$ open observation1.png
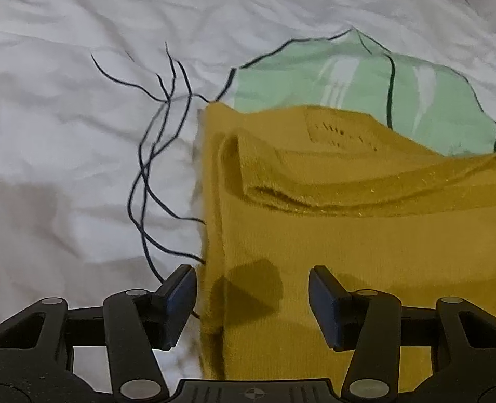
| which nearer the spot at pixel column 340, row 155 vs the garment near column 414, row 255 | garment near column 414, row 255 |
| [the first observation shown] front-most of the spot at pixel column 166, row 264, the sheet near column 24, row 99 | spot at pixel column 166, row 264 |
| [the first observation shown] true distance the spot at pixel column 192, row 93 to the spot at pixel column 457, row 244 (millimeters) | 192 |
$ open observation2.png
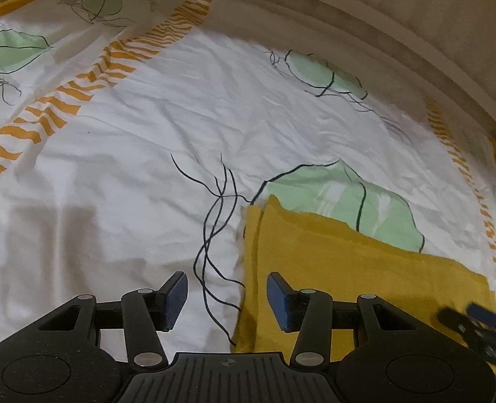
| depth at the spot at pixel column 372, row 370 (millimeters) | 52 |
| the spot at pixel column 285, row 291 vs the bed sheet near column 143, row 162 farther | bed sheet near column 143, row 162 |
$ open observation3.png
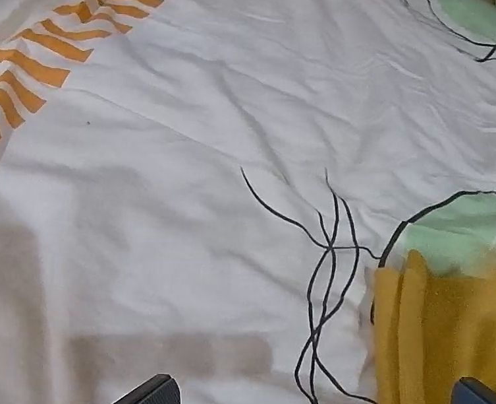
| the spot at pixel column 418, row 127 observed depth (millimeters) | 366 |
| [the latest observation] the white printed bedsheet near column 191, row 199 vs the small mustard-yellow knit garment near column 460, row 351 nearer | small mustard-yellow knit garment |
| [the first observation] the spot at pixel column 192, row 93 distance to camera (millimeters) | 247 |
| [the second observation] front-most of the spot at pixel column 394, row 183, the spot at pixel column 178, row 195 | spot at pixel column 178, row 195 |
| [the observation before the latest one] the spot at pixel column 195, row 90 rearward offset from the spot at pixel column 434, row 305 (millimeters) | 137 |
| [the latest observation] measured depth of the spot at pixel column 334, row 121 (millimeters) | 350 |
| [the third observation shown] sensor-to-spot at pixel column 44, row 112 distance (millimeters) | 298 |
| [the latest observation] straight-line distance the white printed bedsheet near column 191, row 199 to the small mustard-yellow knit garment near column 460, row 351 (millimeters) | 168 |
